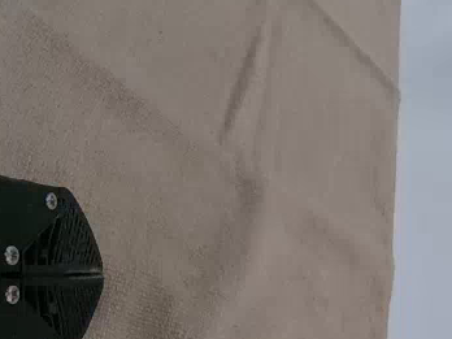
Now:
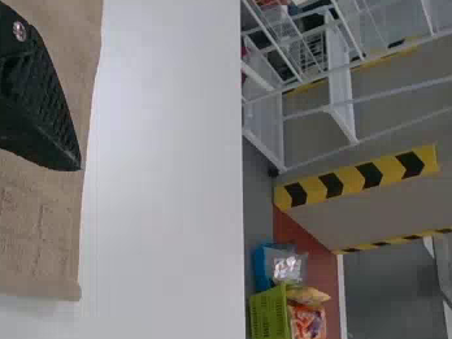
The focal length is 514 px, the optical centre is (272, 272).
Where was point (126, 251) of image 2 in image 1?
out of view
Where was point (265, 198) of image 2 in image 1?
out of view
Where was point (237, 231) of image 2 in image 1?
out of view
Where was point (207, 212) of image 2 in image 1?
out of view
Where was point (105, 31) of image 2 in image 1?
[396, 251]
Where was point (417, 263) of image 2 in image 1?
out of view
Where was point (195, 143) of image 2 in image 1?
out of view
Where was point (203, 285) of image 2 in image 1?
out of view
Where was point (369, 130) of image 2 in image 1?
out of view
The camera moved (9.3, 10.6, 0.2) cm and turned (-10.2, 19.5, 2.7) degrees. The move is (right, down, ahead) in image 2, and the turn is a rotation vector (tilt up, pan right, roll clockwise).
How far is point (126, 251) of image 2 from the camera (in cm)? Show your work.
Same point in image 1: out of view, so can't triangulate
Depth by eye ~ 40.3 cm
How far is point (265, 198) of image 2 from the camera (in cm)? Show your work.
Same point in image 1: out of view, so can't triangulate
Depth by eye ~ 247.7 cm
